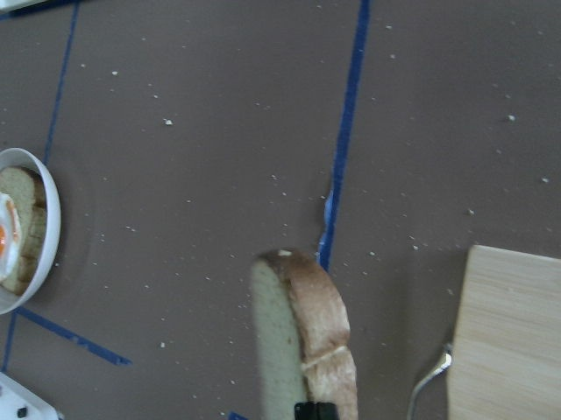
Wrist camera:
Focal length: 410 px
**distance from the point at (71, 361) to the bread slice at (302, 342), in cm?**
about 38.4 cm

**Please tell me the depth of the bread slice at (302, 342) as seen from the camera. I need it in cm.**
about 14.6 cm

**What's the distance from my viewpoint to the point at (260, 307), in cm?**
about 16.9 cm

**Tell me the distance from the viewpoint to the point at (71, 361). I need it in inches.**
about 16.9 in

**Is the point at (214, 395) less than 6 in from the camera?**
no

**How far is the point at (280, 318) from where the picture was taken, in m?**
about 0.155 m

